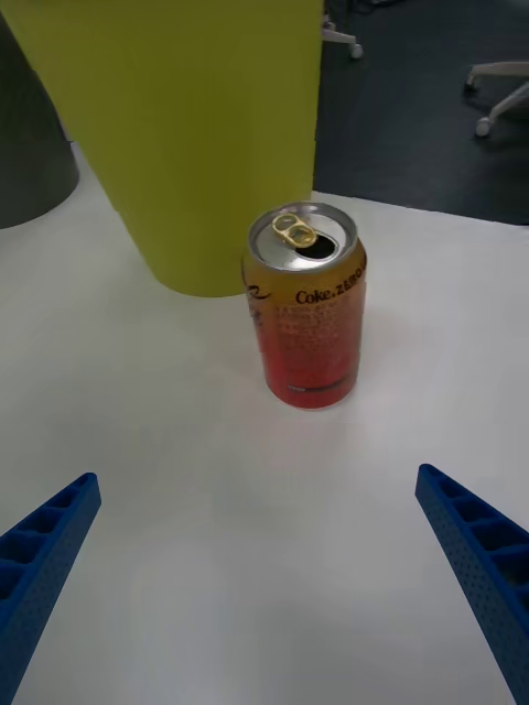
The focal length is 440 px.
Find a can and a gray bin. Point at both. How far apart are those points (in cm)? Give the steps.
Can: pixel (306, 315), depth ≈ 21.1 cm
Gray bin: pixel (28, 154), depth ≈ 45.7 cm
Offset in the image plane ≈ 33.4 cm
Depth offset = 45.7 - 21.1 = 24.6 cm
Total distance = √(offset in the image plane² + depth offset²) = √(33.4² + 24.6²) = 41.5 cm
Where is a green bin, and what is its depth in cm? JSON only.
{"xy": [186, 133], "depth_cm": 25.4}
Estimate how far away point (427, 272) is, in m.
0.359
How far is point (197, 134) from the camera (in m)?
0.256
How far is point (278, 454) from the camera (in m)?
0.276
